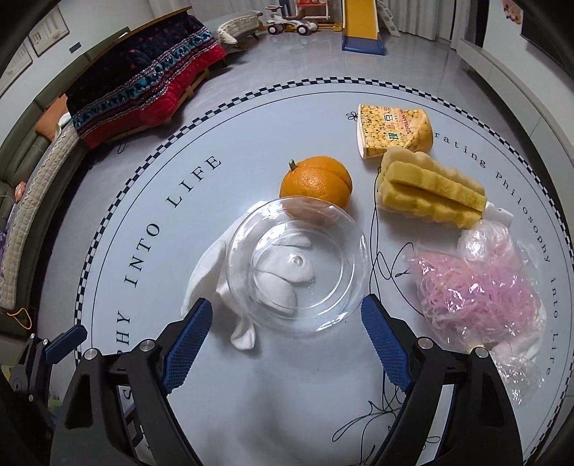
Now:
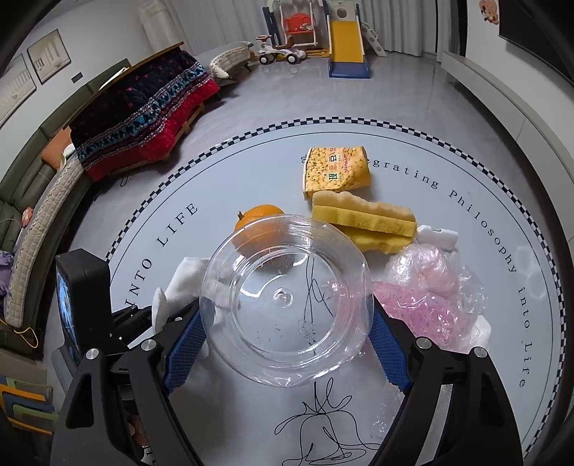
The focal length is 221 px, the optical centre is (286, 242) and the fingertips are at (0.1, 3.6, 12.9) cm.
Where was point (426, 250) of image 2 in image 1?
[499, 228]
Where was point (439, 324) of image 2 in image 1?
[523, 307]
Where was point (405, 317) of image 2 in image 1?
[496, 297]
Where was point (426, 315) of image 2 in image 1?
[515, 296]
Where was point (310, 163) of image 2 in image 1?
[365, 119]
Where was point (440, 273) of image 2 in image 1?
[510, 253]
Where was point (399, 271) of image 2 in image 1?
[476, 247]
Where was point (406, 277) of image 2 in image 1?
[483, 254]
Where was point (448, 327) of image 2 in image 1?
[528, 310]
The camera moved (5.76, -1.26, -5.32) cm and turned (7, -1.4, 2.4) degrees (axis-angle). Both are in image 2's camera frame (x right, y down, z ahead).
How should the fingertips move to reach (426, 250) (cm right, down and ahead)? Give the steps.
Same point in image 1: (499, 228)
Lens distortion: too large to triangulate
Depth by eye ≈ 17.4 cm
Right of the camera ≈ 12.9 cm
Down from the camera ≈ 0.8 cm
Offset = (right, down, depth) − fingertips = (12.9, 0.8, 17.4) − (0.1, 3.6, 12.9) = (12.8, -2.8, 4.5) cm
Would the fingertips close on that exact spot? no
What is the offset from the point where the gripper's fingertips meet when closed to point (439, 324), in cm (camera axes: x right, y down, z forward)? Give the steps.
Same point in image 1: (523, 307)
Lens distortion: too large to triangulate
Depth by eye ≈ 12.3 cm
Right of the camera ≈ 11.0 cm
Down from the camera ≈ 6.0 cm
Offset = (right, down, depth) − fingertips = (11.0, 6.0, 12.3) − (0.1, 3.6, 12.9) = (10.9, 2.4, -0.6) cm
Would the fingertips close on that exact spot? no
